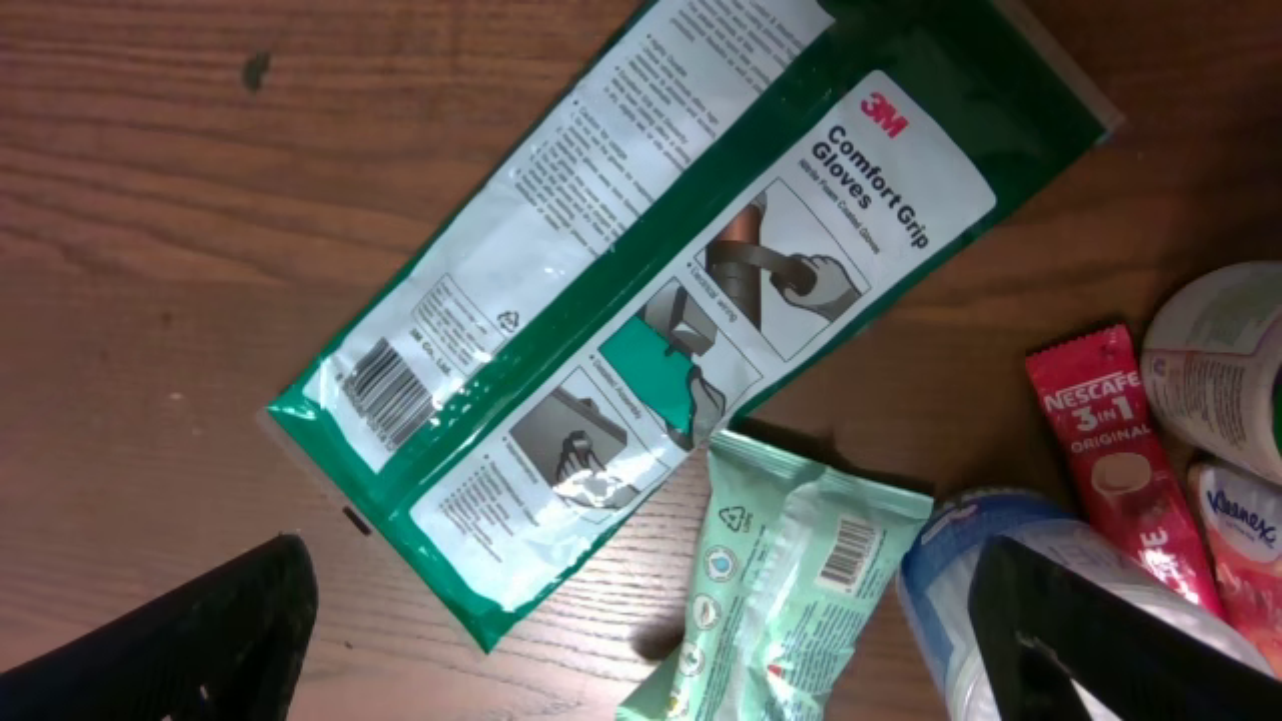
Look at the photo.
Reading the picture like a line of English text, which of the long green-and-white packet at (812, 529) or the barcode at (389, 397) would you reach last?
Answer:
the long green-and-white packet
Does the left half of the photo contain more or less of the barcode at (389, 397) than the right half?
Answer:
more
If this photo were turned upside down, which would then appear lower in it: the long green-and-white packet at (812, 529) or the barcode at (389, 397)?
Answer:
the barcode
